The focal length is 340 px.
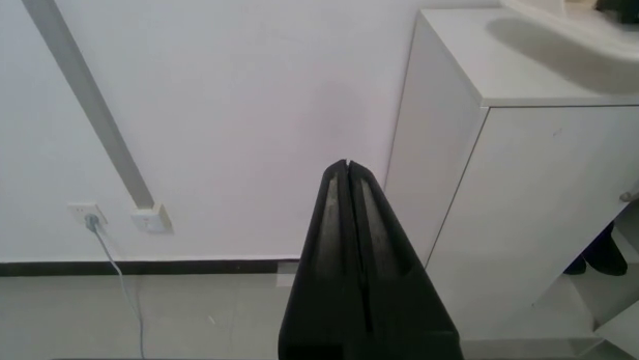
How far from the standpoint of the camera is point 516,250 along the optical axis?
1.444 feet

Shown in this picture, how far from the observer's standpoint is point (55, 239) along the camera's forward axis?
0.757 metres

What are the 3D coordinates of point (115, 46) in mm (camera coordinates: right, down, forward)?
(-293, -191, 477)

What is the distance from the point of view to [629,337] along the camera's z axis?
24.36 inches

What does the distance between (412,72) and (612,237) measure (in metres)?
0.526

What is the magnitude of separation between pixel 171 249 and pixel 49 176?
290 millimetres

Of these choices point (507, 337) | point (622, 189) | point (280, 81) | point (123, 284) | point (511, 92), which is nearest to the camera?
point (511, 92)

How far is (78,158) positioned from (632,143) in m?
0.799

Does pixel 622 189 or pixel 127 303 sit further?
pixel 127 303

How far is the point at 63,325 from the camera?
775 millimetres

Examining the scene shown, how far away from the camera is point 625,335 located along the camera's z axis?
2.039 feet

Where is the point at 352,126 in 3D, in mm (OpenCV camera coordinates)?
(56, -93, 585)

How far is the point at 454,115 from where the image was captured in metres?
0.340

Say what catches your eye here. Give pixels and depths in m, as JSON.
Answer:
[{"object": "shelf", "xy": [634, 229], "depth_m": 0.593}]

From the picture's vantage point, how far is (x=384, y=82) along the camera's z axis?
1.749 ft

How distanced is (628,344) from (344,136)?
2.210 ft

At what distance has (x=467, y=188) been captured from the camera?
1.138 feet
